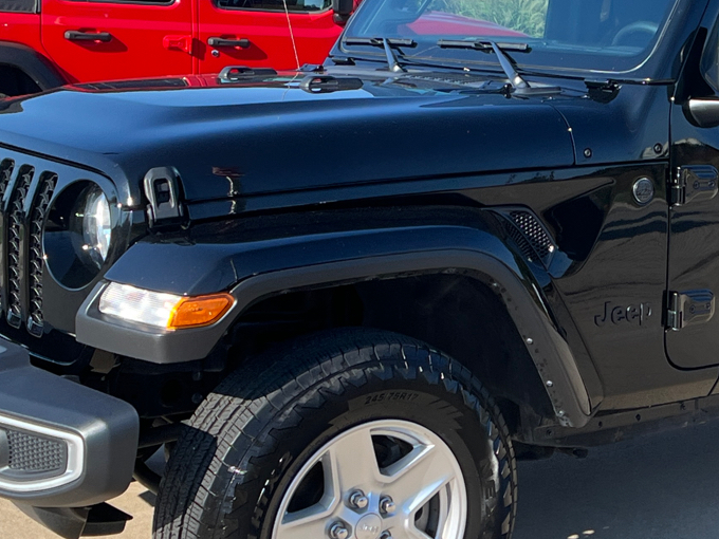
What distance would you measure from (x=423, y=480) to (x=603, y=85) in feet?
3.80

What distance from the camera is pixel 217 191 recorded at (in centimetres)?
302

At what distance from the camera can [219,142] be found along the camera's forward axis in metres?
3.08

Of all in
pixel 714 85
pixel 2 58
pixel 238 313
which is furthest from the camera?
pixel 2 58

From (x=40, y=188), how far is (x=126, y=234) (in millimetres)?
389

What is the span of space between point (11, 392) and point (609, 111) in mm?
1600

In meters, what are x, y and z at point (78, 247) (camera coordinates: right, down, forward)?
(-0.63, -0.05, 3.25)

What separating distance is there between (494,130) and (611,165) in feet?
1.13

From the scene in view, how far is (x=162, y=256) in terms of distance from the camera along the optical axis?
9.63 feet

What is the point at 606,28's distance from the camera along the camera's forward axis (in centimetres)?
381

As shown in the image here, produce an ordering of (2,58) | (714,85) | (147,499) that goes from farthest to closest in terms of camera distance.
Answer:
1. (2,58)
2. (147,499)
3. (714,85)

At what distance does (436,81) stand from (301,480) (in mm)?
1282

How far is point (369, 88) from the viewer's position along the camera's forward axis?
12.4ft

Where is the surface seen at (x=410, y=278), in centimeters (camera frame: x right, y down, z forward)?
(13, 2, 337)

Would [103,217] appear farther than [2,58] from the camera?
No

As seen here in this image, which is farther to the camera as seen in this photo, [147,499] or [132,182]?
[147,499]

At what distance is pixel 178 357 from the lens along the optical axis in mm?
2872

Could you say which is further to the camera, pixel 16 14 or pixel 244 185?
pixel 16 14

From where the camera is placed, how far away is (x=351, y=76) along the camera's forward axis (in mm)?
4045

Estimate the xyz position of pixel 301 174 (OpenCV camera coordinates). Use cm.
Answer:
(-12, -21, 309)

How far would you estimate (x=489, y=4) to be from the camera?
165 inches

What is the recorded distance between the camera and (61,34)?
339 inches

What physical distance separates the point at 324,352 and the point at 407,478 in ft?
1.24
